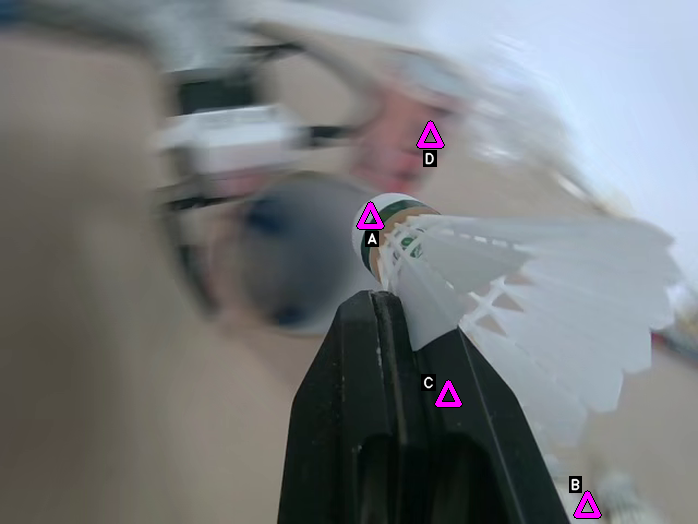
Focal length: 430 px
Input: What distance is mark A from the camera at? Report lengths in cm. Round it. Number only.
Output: 12
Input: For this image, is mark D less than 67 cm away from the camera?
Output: yes
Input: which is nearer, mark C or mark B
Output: mark C
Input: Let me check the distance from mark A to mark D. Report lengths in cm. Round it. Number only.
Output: 23
